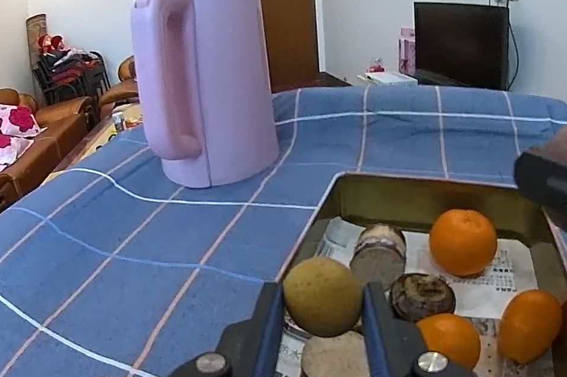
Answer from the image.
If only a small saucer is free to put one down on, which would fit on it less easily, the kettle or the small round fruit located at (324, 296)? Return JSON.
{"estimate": "the kettle"}
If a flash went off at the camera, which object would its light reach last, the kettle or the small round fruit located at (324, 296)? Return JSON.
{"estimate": "the kettle"}
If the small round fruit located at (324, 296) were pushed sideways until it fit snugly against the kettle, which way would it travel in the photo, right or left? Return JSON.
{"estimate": "left"}
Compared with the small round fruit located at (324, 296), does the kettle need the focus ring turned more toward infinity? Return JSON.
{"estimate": "yes"}
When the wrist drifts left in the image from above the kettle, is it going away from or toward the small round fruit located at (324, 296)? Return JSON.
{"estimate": "away from"}
